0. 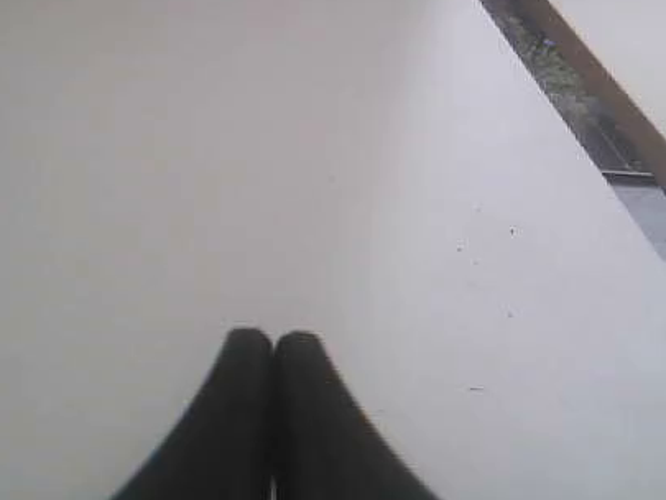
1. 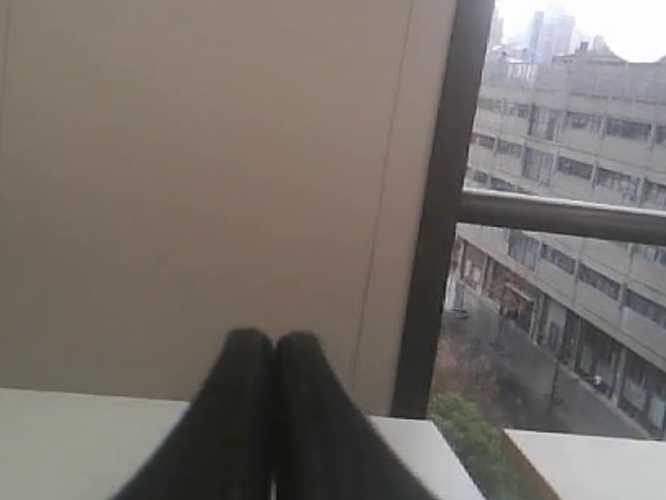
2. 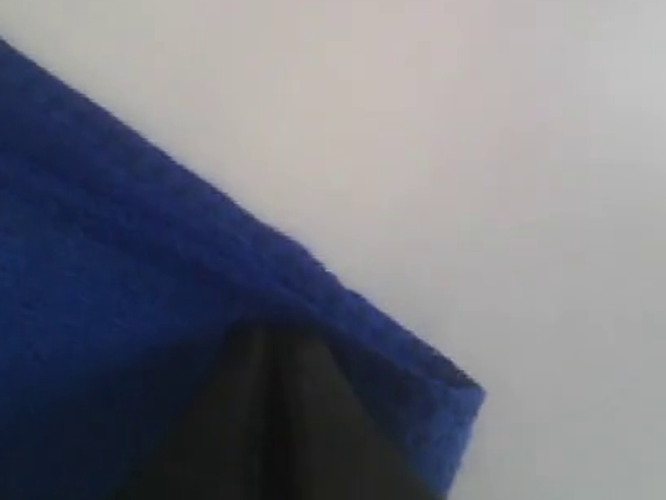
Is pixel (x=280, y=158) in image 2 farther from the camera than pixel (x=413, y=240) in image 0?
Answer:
no
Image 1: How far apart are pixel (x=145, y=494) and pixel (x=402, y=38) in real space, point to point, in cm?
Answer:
approx. 83.3 centimetres
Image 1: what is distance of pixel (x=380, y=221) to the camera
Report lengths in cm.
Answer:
approx. 91.9 centimetres
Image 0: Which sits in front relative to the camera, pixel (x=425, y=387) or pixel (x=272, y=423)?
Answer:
pixel (x=272, y=423)
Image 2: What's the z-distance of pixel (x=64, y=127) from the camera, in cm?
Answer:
approx. 10.9 centimetres
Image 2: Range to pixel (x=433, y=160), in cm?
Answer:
approx. 12.2 centimetres
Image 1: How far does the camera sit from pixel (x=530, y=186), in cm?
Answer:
approx. 111.3 centimetres
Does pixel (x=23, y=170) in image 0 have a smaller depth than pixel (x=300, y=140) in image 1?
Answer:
yes
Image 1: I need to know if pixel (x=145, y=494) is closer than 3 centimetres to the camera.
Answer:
no
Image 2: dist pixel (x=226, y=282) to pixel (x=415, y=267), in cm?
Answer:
approx. 2.8 centimetres
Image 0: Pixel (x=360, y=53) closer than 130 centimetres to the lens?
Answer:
yes
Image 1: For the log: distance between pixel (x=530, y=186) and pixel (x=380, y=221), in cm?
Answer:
approx. 29.1 centimetres
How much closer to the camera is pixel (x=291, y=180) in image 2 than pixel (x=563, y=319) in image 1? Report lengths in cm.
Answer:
108.5 centimetres
